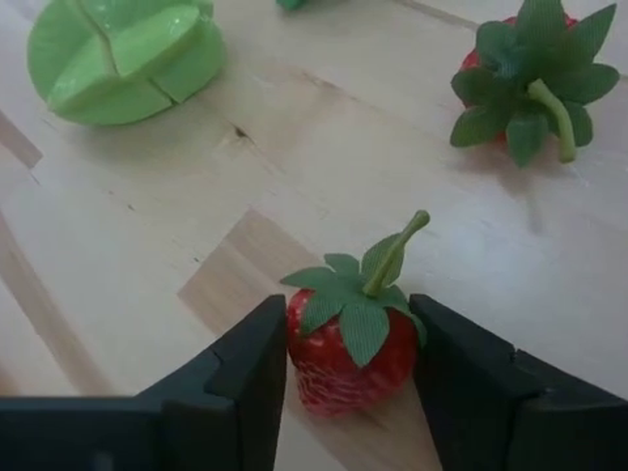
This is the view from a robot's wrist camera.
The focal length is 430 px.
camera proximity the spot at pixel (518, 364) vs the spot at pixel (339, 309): the spot at pixel (518, 364)
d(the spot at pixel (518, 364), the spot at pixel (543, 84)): 7.1 cm
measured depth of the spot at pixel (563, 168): 11.9 cm
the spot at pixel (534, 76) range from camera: 10.4 cm
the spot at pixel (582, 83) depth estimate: 10.2 cm
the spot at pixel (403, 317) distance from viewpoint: 9.6 cm
